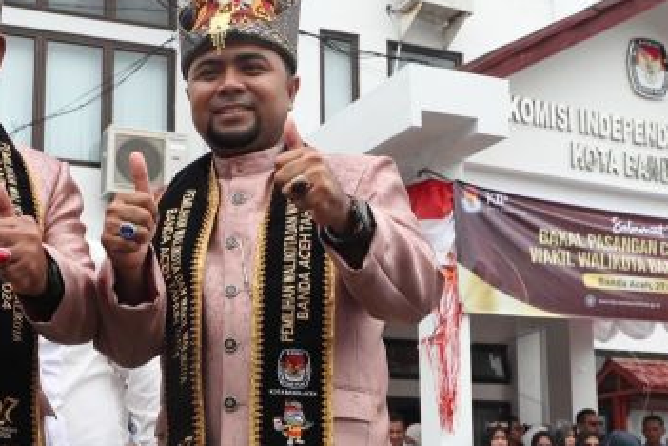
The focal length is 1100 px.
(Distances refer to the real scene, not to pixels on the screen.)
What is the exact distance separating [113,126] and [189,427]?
8.81 meters

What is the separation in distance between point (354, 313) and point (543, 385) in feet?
35.9

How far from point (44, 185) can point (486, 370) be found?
11.8 metres

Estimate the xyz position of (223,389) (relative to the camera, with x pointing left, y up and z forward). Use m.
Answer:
(0.24, -0.36, 2.32)

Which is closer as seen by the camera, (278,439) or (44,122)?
(278,439)

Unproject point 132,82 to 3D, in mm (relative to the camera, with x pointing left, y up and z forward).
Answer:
(2111, 1455, 11529)

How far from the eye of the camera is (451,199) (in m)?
9.10

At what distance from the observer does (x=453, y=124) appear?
9.04 metres

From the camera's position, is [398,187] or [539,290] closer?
[398,187]

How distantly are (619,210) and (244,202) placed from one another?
8615mm

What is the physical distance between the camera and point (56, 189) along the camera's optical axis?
8.17 ft

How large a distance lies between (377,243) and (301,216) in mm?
273

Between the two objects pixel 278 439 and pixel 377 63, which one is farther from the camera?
pixel 377 63

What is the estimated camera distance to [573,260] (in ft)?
31.9

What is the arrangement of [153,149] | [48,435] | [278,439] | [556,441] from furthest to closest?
1. [153,149]
2. [556,441]
3. [48,435]
4. [278,439]

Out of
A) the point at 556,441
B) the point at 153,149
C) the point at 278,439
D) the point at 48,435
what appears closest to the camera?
the point at 278,439

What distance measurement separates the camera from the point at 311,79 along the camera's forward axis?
11.8 metres

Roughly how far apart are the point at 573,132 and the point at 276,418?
876 centimetres

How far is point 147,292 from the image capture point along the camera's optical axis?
7.48ft

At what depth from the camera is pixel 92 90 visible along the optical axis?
37.0 ft

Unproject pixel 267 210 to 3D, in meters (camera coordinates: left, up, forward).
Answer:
(0.15, 0.03, 2.46)

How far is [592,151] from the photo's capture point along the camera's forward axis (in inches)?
419

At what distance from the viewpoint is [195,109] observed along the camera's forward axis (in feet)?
8.54
